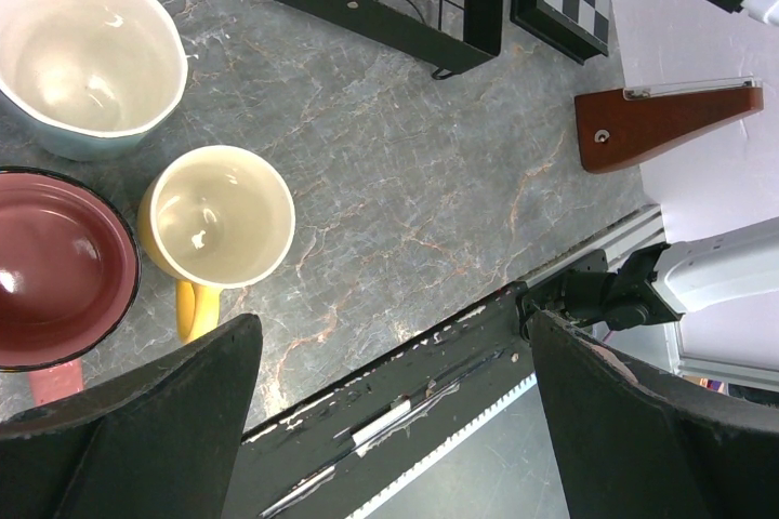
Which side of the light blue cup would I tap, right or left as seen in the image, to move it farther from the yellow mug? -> Right.
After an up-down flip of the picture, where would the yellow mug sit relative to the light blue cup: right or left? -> Right.
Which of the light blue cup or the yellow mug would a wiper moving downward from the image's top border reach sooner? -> The light blue cup.
